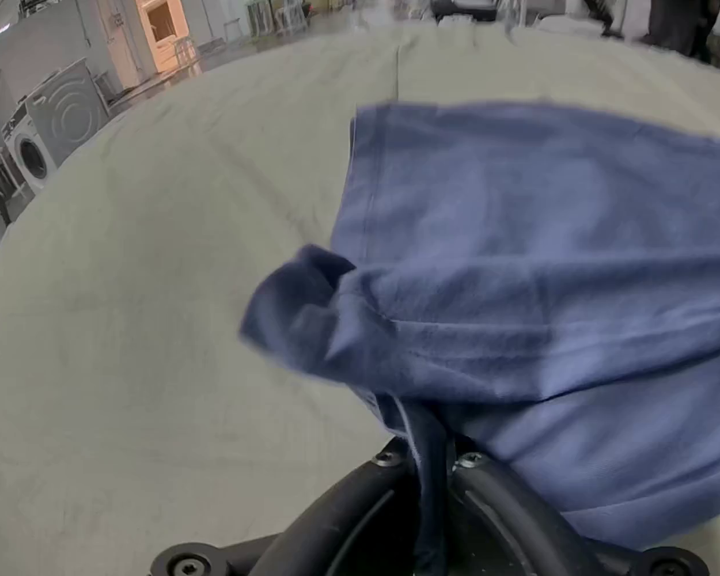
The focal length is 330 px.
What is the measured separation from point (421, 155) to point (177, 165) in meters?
0.23

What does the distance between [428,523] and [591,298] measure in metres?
0.11

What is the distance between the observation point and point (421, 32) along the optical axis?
47.7 centimetres

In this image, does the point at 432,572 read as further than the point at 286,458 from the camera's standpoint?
No

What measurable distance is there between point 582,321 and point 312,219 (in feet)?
0.45

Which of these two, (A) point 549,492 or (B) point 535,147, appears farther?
(B) point 535,147

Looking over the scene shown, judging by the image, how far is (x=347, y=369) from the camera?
0.11 m

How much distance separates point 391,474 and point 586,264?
0.372ft

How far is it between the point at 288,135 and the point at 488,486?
0.865ft

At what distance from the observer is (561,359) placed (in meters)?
0.10

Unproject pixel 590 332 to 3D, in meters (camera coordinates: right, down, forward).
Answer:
(0.089, 0.017, 0.106)

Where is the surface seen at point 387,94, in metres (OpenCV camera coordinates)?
(0.018, -0.179, 0.271)

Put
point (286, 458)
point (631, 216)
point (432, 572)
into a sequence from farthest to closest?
point (631, 216) → point (286, 458) → point (432, 572)

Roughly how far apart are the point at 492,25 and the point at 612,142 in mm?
583

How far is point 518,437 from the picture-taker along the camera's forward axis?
0.309ft

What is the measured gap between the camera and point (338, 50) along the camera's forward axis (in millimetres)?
449

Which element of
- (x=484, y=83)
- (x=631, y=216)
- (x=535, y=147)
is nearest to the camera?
(x=631, y=216)

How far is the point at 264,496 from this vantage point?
9.5cm

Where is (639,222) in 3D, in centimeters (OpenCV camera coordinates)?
(14.0, -3.6, 12.2)

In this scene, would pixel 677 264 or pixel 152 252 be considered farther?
pixel 152 252

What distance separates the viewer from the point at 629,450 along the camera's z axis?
7.8cm

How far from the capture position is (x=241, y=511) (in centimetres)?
9.3

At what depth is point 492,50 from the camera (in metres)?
0.35
